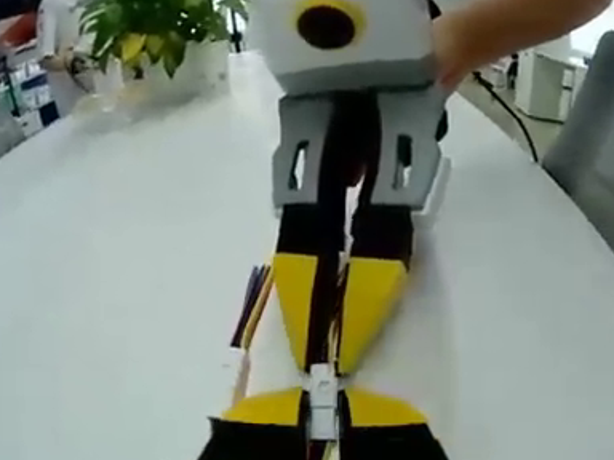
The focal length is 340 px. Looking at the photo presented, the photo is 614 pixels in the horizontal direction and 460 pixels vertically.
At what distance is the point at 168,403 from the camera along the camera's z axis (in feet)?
0.409

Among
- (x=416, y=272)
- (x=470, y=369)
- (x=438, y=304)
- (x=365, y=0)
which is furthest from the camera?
(x=416, y=272)

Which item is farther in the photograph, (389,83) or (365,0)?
(389,83)

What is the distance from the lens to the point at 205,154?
36.1cm

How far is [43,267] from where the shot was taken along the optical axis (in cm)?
21.6

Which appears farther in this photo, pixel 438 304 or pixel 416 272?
pixel 416 272

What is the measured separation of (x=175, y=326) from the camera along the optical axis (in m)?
0.162

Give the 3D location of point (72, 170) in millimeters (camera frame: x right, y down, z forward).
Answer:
(-348, -88, 406)

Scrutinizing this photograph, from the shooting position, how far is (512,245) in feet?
0.612

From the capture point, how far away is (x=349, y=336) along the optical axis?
0.121 meters

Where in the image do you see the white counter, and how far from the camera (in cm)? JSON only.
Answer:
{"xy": [59, 315], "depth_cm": 17.2}

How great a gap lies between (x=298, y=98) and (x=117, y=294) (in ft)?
0.521

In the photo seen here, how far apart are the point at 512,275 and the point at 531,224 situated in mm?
64

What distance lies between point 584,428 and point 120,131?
2.247ft

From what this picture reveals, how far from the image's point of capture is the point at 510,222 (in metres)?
0.207

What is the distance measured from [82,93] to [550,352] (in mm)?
1472

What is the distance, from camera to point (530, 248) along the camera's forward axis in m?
0.182

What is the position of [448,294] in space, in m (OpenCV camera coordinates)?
(0.073, 0.034, 0.162)
